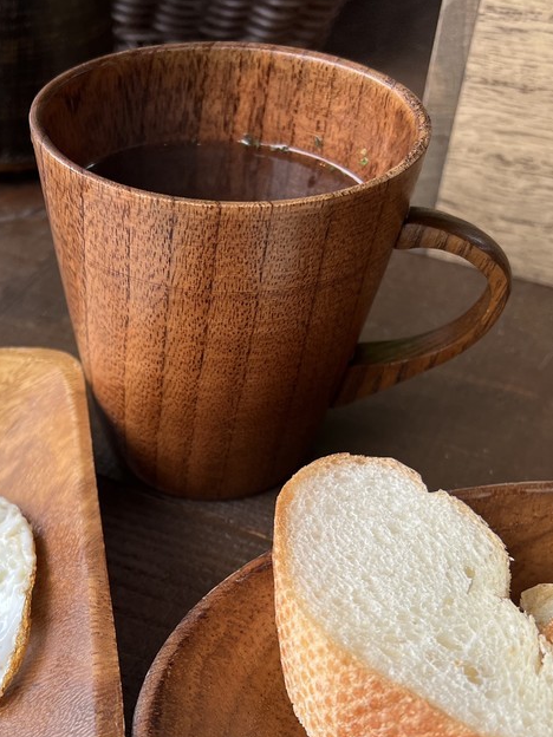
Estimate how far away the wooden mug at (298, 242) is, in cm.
26.6
